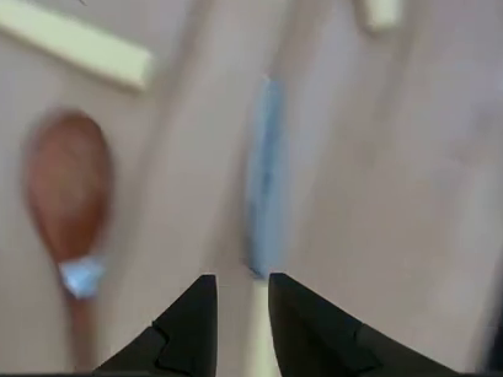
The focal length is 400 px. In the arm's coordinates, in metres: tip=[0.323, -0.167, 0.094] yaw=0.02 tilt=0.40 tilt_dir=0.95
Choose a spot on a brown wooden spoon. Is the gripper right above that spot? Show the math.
Brown wooden spoon: pixel (69, 177)
Going straight down, the gripper lands at: (175, 249)
Offset right in the image: about -0.051 m
Offset up in the image: about 0.035 m
Image right, in the arm's axes = (cos(yaw), sin(yaw)) = (cos(0.02), sin(0.02)) = (1.000, 0.020)
Image up, in the arm's axes = (-sin(yaw), cos(yaw)) = (-0.020, 1.000)
Move = offset right * image right + offset up * image up = -0.051 * (1.000, 0.020) + 0.035 * (-0.020, 1.000) = (-0.052, 0.034) m
Target = tip + move = (0.323, -0.167) + (-0.052, 0.034) = (0.271, -0.133) m
Length of the move = sqrt((-0.052)^2 + 0.034^2) = 0.062 m
Lined up (within 0.02 m)? 0.062 >= 0.02, so no
